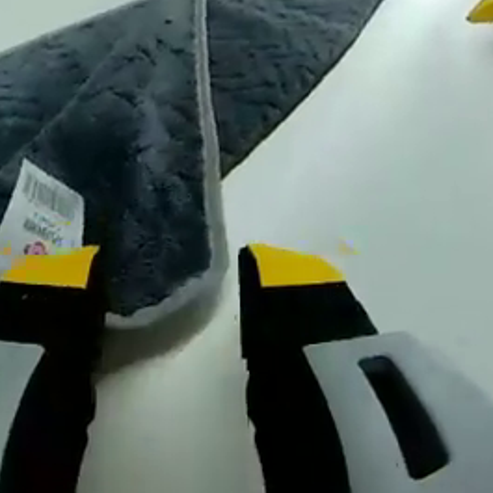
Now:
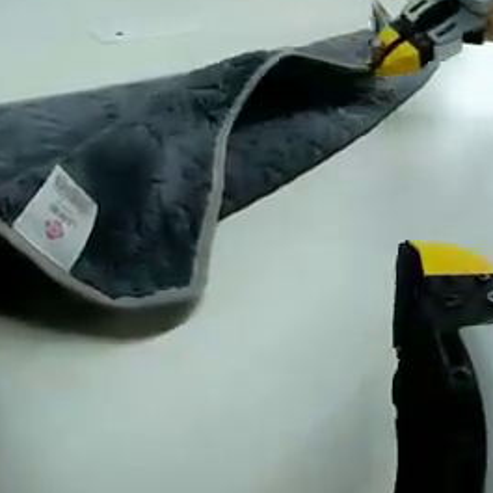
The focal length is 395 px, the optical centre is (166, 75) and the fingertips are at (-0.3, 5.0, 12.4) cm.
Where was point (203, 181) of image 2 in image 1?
[193, 136]
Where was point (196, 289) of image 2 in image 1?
[218, 270]
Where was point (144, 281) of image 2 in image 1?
[157, 281]
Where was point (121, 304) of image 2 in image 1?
[138, 319]
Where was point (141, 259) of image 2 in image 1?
[147, 254]
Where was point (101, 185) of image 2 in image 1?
[79, 175]
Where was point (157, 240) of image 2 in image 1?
[159, 224]
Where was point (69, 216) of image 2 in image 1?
[52, 230]
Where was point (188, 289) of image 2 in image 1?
[209, 273]
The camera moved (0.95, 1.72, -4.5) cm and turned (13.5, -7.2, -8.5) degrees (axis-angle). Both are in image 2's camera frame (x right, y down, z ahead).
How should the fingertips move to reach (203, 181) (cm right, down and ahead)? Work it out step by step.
Same point in image 1: (193, 136)
Lens distortion: small
With the camera's turn undone = (193, 136) rotated by (-13.5, 7.2, 8.5) degrees = (230, 246)
Parallax in y = 246 - 181 = 65 px
Pixels from centre = 246 - 75 = 171 px
Depth = (focal length × move down - pixels from centre × move ahead) / parallax = (395 × 1.72 - 171 × (-4.5)) / 65 = (679.4 - (-769.5)) / 65 = 1448.9 / 65 = 22.3 cm
Right of the camera = (x - centre x) × depth / focal length = (203 - 166) × 22.3 / 395 = 2.1 cm
Down from the camera = (y - centre y) × depth / focal length = (181 - 75) × 22.3 / 395 = 6.0 cm
Offset = (right, down, depth) - fingertips = (2.1, 6.0, 22.3) - (-0.3, 5.0, 12.4) = (2.4, 1.0, 9.9) cm
Would closing now pinch that exact spot? no
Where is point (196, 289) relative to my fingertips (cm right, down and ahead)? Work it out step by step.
Same point in image 1: (218, 270)
Lens distortion: large, but it mostly cancels out here
With the camera's turn undone = (218, 270) rotated by (-13.5, 7.2, 8.5) degrees = (240, 421)
Parallax in y = 421 - 289 = 132 px
Pixels from centre = 421 - 75 = 346 px
Depth = (focal length × move down - pixels from centre × move ahead) / parallax = (395 × 1.72 - 346 × (-4.5)) / 132 = (679.4 - (-1557)) / 132 = 2236.4 / 132 = 16.9 cm
Right of the camera ≈ 1.4 cm
Down from the camera ≈ 10.2 cm
Offset = (right, down, depth) - fingertips = (1.4, 10.2, 16.9) - (-0.3, 5.0, 12.4) = (1.7, 5.2, 4.5) cm
Would closing now pinch that exact spot? no
